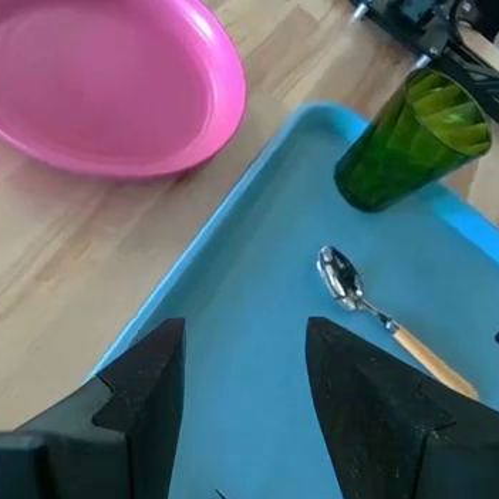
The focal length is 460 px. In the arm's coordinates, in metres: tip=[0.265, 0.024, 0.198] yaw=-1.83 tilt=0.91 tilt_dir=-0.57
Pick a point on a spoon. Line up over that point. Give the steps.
Spoon: at (340, 275)
Going straight down, the gripper lands at: (101, 443)
Error right in the image ≈ 0.184 m
Error up in the image ≈ 0.142 m
Image right, in the arm's axes = (cos(yaw), sin(yaw)) = (cos(-1.83), sin(-1.83)) = (-0.256, -0.967)
Image up, in the arm's axes = (-sin(yaw), cos(yaw)) = (0.967, -0.256)
Move = error right · image right + error up · image up = 0.184 · (-0.256, -0.967) + 0.142 · (0.967, -0.256) = (0.090, -0.214) m
Target = tip + move = (0.265, 0.024) + (0.090, -0.214) = (0.355, -0.190) m
Distance to move = √(0.090² + (-0.214)²) = 0.232 m
Lined up before the move (within 0.02 m)? 0.232 ≥ 0.02, so no
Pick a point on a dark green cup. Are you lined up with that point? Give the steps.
Dark green cup: at (425, 135)
Going straight down, the gripper lands at: (101, 443)
Error right in the image ≈ 0.209 m
Error up in the image ≈ 0.223 m
Image right, in the arm's axes = (cos(yaw), sin(yaw)) = (cos(-1.83), sin(-1.83)) = (-0.256, -0.967)
Image up, in the arm's axes = (-sin(yaw), cos(yaw)) = (0.967, -0.256)
Move = error right · image right + error up · image up = 0.209 · (-0.256, -0.967) + 0.223 · (0.967, -0.256) = (0.162, -0.259) m
Target = tip + move = (0.265, 0.024) + (0.162, -0.259) = (0.427, -0.235) m
Distance to move = √(0.162² + (-0.259)²) = 0.305 m
Lined up (within 0.02 m)? 0.305 ≥ 0.02, so no
